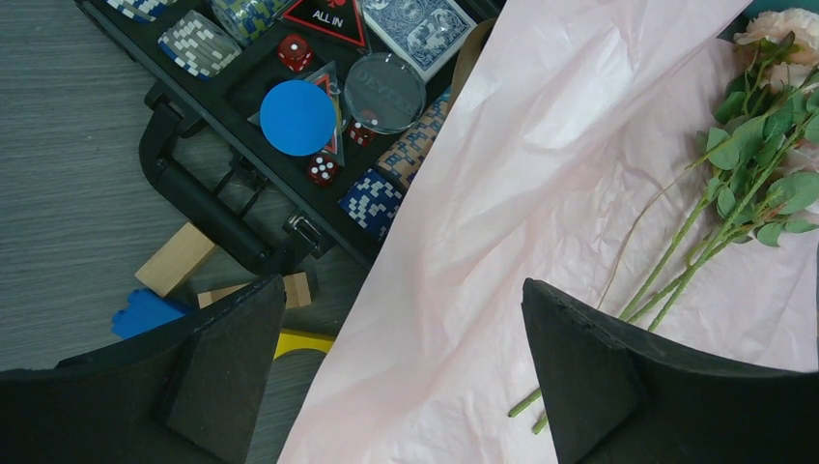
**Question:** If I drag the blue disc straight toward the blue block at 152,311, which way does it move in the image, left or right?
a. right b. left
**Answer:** b.

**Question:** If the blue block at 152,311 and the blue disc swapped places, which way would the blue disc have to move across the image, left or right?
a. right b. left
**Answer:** b.

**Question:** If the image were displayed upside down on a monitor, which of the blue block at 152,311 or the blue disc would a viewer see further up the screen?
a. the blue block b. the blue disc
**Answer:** a.

